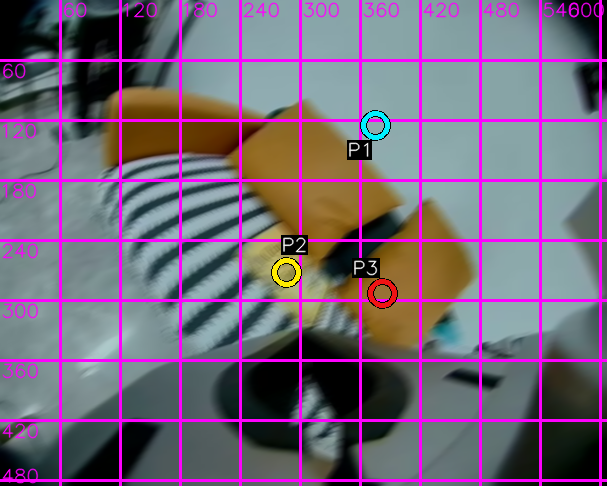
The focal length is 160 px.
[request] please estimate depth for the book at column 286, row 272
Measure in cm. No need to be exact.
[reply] 36 cm.
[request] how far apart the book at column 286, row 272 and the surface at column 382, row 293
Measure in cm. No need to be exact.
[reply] 30 cm.
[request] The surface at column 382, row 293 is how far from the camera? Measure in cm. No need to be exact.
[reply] 44 cm.
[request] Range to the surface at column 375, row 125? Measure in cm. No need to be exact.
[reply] 51 cm.
